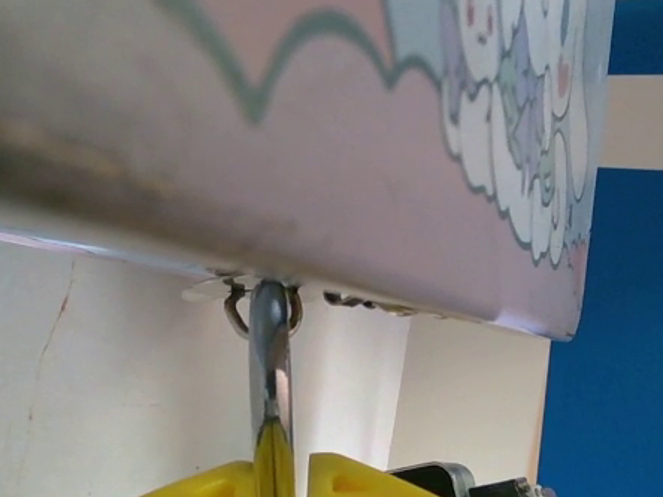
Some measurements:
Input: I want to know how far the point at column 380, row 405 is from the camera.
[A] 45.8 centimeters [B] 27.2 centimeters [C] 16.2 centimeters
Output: A
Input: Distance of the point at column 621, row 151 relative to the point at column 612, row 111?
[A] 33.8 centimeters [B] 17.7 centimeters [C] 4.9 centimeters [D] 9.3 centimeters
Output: C
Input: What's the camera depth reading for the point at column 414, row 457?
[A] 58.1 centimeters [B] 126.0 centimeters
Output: A
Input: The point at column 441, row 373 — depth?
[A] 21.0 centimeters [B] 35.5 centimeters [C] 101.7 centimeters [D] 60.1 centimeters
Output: D
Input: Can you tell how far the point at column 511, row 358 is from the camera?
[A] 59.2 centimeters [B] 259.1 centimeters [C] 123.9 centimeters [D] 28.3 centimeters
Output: A
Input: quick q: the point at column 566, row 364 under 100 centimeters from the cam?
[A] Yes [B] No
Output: A
